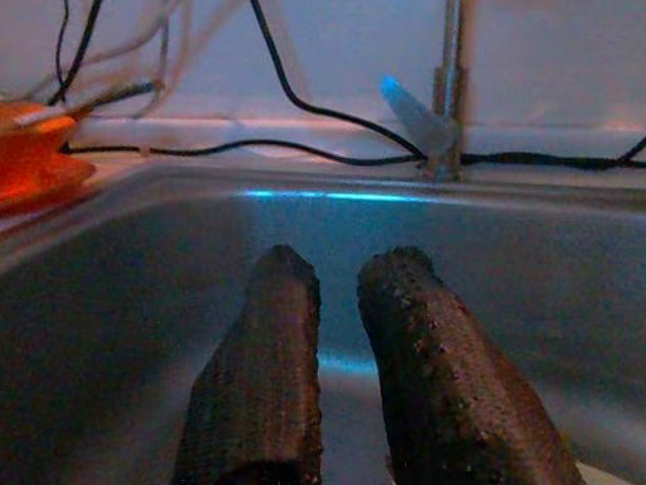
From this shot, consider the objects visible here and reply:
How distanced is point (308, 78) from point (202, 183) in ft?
0.467

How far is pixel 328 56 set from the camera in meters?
0.460

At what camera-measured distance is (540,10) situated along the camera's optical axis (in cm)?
41.4

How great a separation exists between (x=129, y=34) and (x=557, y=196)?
1.387 feet

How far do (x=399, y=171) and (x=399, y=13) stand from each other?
135 mm

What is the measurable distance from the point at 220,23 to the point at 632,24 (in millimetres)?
351

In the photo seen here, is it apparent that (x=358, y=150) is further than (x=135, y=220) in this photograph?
Yes

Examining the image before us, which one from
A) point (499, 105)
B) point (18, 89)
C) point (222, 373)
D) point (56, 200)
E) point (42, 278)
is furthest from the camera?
point (18, 89)

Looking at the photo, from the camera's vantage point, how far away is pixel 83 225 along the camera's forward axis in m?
0.344

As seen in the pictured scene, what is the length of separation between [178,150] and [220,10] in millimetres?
145

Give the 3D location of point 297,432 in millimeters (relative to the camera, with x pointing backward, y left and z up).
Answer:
(-59, 3, -22)

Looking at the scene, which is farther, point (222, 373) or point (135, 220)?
point (135, 220)

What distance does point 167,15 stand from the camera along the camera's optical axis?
1.571 ft

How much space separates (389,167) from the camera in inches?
18.26

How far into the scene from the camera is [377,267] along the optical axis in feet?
0.316

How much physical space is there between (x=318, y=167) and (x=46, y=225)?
23.7 centimetres

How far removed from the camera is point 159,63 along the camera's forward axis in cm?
50.4

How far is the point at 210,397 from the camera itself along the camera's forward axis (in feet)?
0.210

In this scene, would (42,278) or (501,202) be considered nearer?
(42,278)

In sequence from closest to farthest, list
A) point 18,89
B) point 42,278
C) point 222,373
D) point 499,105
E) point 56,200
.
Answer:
1. point 222,373
2. point 42,278
3. point 56,200
4. point 499,105
5. point 18,89

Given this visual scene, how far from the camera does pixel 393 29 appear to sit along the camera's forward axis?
43.9cm

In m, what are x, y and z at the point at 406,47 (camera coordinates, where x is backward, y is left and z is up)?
(-0.441, -0.073, 0.170)

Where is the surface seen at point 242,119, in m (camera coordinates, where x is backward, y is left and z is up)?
(-0.512, 0.082, 0.126)
